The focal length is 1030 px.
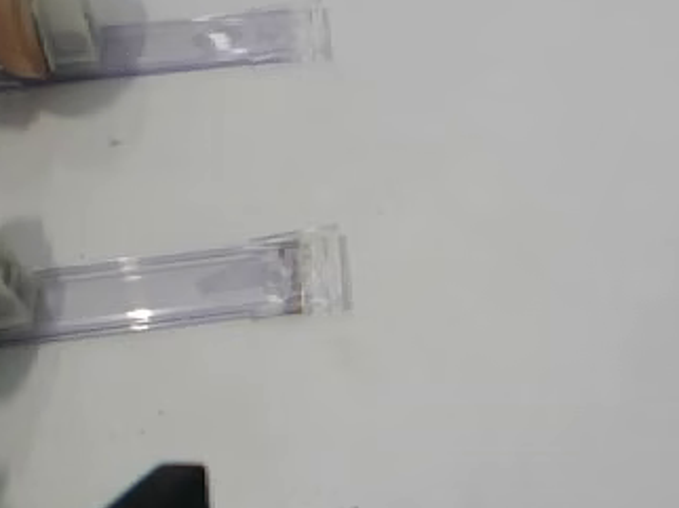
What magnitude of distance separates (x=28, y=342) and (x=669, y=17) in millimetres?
322

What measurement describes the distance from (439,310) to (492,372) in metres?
0.034

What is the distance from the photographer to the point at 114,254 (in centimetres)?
42.9

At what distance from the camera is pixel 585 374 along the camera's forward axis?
0.367 metres

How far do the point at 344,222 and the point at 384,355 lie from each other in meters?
0.069

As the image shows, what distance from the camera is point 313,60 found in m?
0.494

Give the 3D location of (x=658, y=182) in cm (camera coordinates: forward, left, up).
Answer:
(42.2, -13.3, 3.0)

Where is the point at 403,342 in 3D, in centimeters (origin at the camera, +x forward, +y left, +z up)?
(38.5, -2.4, -3.3)

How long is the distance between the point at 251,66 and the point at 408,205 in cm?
11.6

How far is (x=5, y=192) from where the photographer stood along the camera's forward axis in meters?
0.457

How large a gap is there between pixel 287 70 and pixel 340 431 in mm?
196

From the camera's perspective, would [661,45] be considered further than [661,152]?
Yes

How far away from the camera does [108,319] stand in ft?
1.338

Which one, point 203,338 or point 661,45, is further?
point 661,45

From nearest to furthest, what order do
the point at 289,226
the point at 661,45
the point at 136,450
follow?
the point at 136,450
the point at 289,226
the point at 661,45

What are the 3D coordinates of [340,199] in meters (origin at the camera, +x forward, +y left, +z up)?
(0.435, -0.001, 0.023)

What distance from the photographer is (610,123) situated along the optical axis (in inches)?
17.57

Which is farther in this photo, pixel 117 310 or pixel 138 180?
pixel 138 180

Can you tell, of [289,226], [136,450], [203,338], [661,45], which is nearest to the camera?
[136,450]

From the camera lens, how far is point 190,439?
0.369 metres

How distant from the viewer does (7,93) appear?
1.634 ft

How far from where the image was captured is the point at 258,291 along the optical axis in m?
0.408

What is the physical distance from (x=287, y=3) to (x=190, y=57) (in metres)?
0.058
